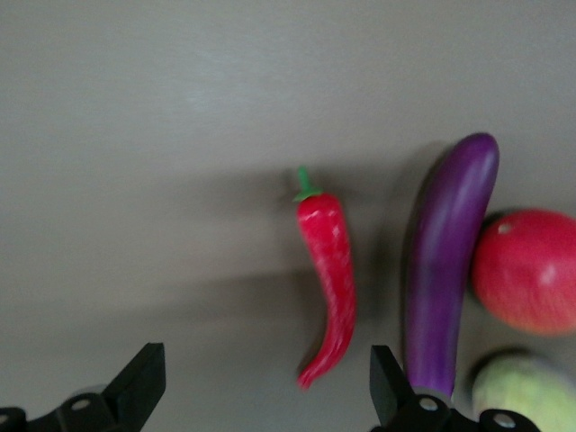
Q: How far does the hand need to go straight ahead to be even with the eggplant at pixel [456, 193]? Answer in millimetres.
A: 66 mm.
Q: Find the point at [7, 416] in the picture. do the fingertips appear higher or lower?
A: Higher.
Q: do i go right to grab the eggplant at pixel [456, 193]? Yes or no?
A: Yes.
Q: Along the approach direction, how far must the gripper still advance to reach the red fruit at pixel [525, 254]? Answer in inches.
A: 2.2 in.
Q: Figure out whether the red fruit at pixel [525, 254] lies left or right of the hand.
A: Right.
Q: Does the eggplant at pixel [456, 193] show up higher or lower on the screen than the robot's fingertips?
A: Higher.
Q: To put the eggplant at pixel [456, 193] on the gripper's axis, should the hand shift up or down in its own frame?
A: Up.
